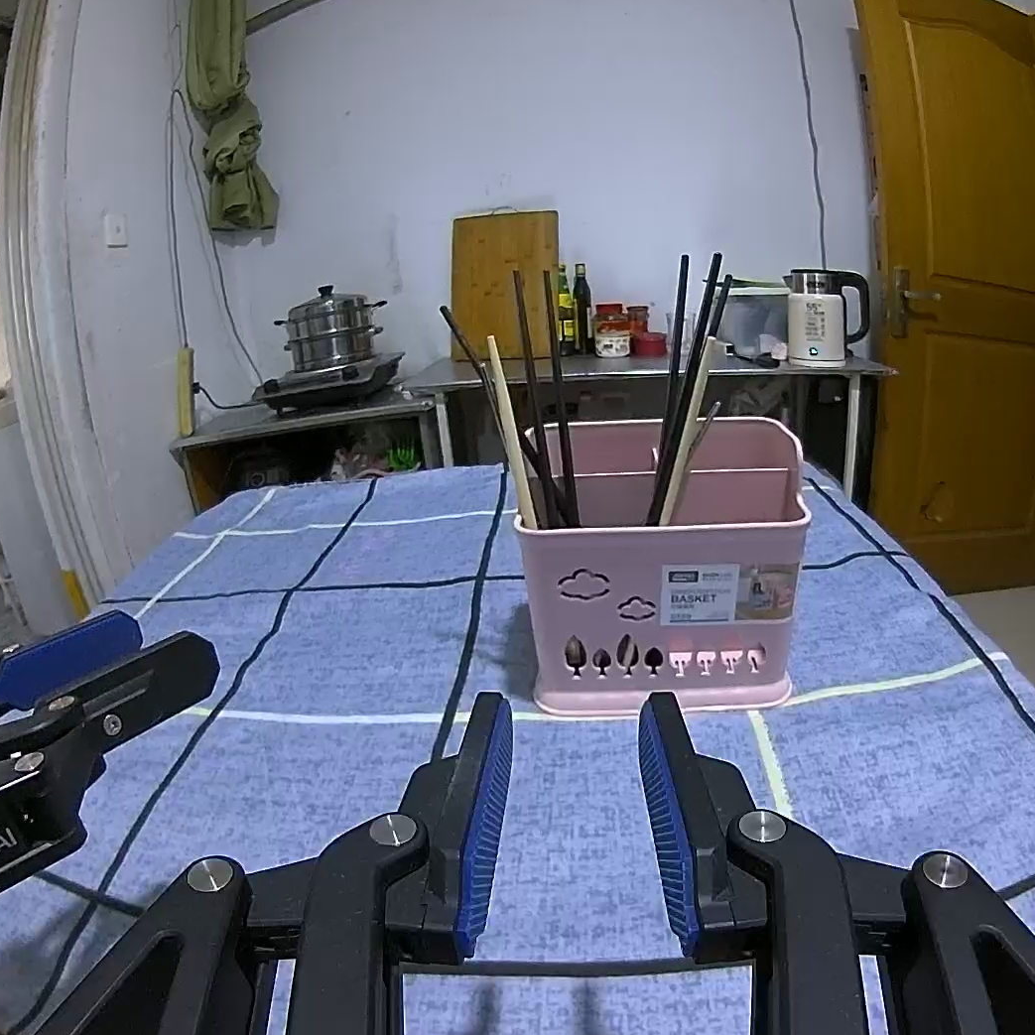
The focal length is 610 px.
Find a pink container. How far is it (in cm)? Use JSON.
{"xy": [687, 607], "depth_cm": 30.0}
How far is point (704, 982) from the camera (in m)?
0.178
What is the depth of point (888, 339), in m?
1.345
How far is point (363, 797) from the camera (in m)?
0.278
